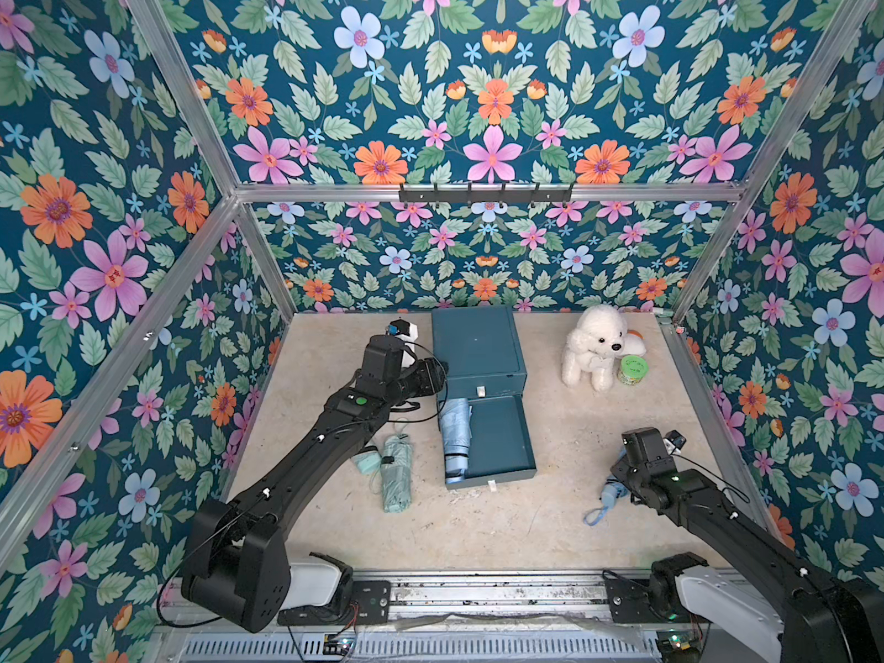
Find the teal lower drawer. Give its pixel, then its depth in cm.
(501, 447), 87.7 cm
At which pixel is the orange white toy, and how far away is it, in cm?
(634, 345), 109.3 cm
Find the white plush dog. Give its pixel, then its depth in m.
(591, 347), 0.961 m
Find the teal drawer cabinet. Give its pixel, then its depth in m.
(481, 350), 0.858 m
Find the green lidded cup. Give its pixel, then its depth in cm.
(632, 369), 104.0 cm
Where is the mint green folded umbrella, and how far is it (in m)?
(396, 451), 0.888 m
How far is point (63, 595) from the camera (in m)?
0.570
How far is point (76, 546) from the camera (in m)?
0.595
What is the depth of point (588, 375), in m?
1.056
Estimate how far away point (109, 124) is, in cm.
64.4
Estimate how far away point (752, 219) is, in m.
0.958
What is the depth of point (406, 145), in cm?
88.2
